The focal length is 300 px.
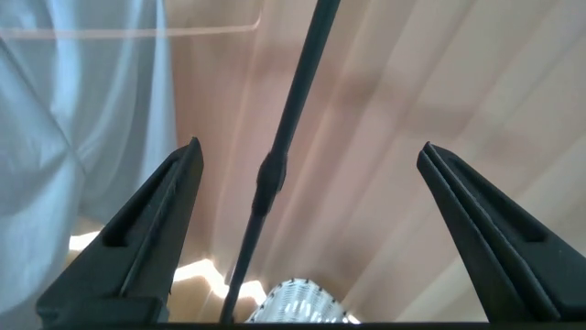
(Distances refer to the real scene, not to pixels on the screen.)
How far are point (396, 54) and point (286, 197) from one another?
15.19 inches

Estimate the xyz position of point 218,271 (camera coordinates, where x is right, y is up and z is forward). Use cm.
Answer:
(-23.5, -33.7, 95.2)

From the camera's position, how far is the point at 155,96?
0.567 metres

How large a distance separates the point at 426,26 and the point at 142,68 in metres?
0.483

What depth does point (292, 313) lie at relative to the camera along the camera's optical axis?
1.926 feet

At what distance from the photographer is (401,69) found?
19.17 inches

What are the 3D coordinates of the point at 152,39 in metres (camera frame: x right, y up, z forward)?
(-0.239, 0.217, 0.505)

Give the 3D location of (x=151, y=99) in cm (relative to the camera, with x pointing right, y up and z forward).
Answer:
(-27.1, 13.0, 57.1)

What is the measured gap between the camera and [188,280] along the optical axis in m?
0.923

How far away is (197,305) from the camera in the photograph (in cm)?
88.2

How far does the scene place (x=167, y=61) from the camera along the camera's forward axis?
527 mm

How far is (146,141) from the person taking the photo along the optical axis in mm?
625

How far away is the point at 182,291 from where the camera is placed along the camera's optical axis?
35.51 inches

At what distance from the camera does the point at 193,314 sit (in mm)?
863
